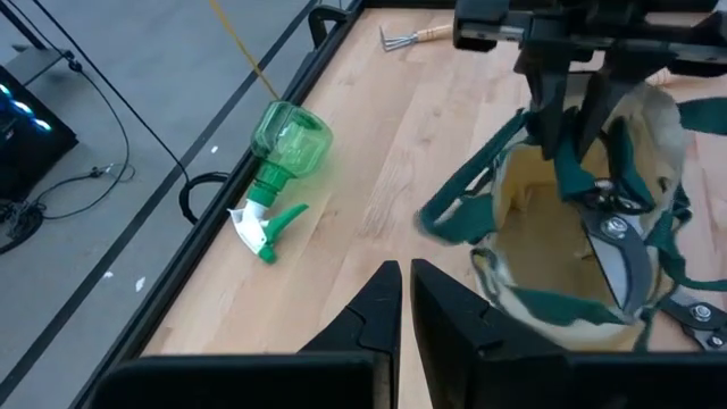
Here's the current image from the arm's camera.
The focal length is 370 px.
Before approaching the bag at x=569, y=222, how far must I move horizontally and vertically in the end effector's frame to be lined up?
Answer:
right 11.4 cm, down 2.9 cm
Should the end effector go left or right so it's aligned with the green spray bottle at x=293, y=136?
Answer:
left
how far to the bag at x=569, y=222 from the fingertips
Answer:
16.3 cm
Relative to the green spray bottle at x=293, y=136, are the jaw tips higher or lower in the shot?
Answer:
lower
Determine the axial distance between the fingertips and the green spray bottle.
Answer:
31.9 cm
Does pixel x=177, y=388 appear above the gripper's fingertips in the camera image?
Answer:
no
